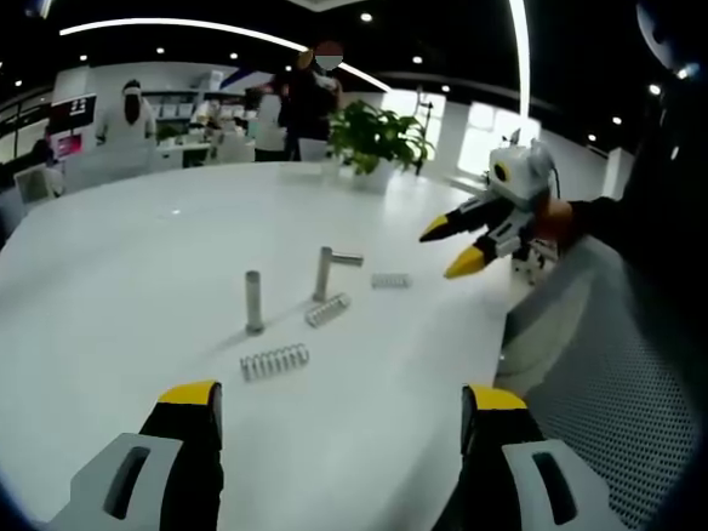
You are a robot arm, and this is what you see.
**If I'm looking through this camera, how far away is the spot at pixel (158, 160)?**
~78.7 inches

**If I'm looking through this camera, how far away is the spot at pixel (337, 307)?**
~10.5 inches

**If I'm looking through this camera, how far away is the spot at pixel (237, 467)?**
~4.1 inches

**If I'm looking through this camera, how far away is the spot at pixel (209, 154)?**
~92.9 inches

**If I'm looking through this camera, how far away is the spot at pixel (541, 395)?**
~6.2 inches

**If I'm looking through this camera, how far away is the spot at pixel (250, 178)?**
~31.1 inches

